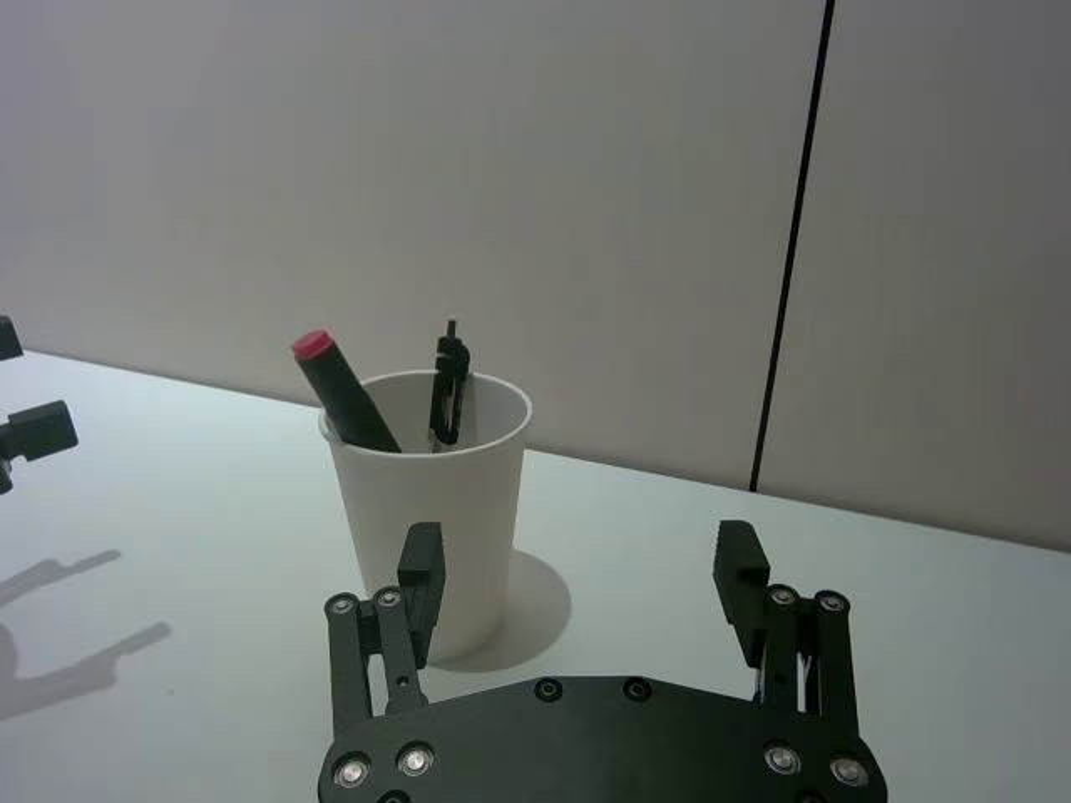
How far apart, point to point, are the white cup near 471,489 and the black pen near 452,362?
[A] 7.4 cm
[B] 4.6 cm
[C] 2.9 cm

A

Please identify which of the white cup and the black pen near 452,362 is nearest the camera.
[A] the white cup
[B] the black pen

A

